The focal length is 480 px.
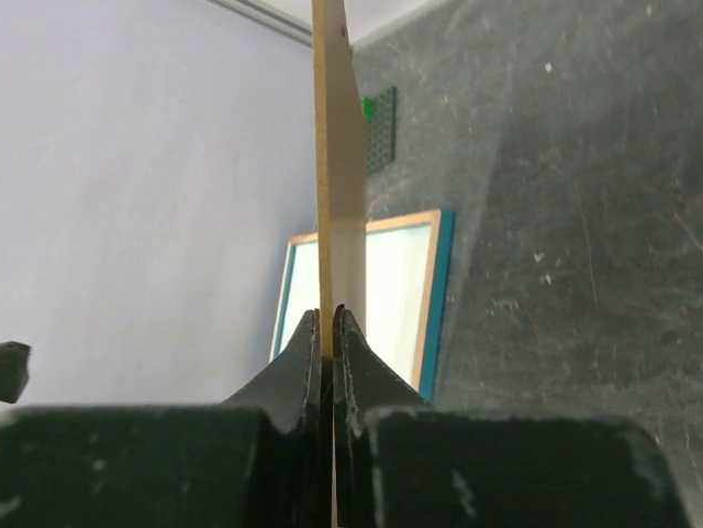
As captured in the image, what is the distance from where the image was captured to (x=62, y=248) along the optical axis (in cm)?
75.3

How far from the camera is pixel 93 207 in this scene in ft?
2.53

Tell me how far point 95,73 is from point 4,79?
12.6 centimetres

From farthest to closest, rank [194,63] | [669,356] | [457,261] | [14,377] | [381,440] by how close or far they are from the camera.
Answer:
[194,63] → [457,261] → [669,356] → [14,377] → [381,440]

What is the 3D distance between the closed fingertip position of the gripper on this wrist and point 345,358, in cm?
4.9

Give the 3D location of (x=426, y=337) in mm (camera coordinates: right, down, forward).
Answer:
(88, 86, 565)

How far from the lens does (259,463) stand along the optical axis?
36mm

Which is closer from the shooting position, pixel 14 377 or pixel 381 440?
pixel 381 440

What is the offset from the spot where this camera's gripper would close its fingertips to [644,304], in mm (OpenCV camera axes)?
(236, 14, 228)

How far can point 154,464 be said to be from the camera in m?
0.03

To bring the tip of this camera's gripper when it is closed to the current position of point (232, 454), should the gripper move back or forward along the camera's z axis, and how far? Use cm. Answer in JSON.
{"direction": "back", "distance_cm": 11.7}

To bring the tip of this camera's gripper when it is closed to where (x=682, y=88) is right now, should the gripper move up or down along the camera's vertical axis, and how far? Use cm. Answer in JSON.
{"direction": "up", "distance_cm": 15.7}

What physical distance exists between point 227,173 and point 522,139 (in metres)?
0.55

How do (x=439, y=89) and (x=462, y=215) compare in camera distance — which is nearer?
(x=462, y=215)

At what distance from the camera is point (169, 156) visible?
0.82 metres

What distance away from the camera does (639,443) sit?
0.109 ft

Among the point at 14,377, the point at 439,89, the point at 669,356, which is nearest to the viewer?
the point at 14,377

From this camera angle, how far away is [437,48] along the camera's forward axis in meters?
0.67

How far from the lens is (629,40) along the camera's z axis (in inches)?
16.99

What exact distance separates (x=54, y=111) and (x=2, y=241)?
0.22 metres

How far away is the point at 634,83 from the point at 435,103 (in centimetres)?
27.6

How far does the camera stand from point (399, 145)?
2.321 ft

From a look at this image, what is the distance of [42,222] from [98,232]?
82mm

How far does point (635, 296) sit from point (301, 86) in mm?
738

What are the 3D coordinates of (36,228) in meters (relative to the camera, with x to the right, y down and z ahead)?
(-0.501, -0.057, 0.732)

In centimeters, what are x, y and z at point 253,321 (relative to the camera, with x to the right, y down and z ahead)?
(-19.5, 11.4, 93.1)
